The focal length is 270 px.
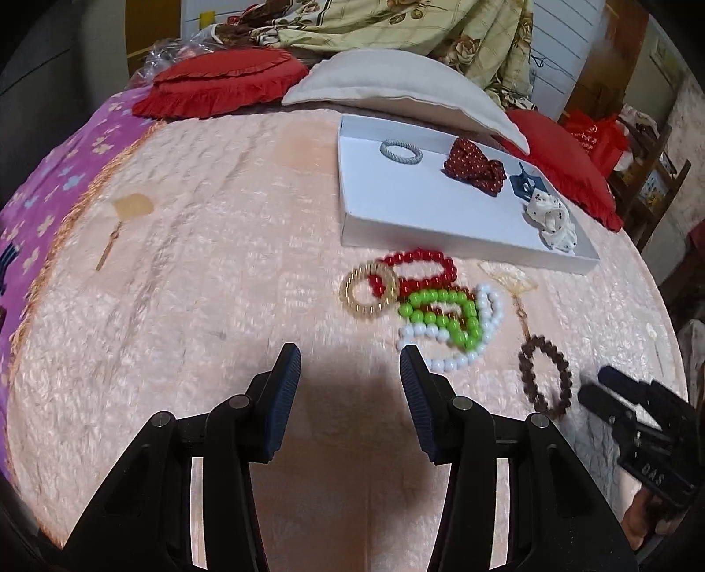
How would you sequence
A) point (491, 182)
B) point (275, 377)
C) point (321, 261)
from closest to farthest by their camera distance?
1. point (275, 377)
2. point (321, 261)
3. point (491, 182)

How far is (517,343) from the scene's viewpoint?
0.618 ft

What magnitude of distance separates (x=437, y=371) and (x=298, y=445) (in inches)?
3.82

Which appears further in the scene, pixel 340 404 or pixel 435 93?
pixel 435 93

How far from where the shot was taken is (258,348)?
0.515 ft

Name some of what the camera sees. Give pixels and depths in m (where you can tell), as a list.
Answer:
- white tray [432, 219]: 0.250 m
- grey ring [400, 152]
- dark brown bead bracelet [547, 378]
- purple sheet [48, 206]
- white pillow [396, 88]: 0.339 m
- red dotted scrunchie [476, 169]: 0.280 m

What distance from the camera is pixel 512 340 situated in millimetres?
190

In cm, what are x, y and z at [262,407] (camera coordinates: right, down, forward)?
(-2.6, 3.6, 7.4)

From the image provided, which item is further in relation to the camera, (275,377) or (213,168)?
(213,168)

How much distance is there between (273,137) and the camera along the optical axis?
300 mm

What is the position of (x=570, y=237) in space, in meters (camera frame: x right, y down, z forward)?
(0.290, -0.067, 0.263)

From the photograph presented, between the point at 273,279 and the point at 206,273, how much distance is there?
0.169ft

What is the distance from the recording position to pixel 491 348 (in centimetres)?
18.3

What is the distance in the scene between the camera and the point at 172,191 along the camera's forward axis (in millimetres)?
223

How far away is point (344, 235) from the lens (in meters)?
0.204

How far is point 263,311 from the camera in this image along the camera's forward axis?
6.73 inches

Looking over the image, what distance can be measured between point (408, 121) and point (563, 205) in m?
0.294

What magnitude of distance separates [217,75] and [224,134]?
0.445 ft
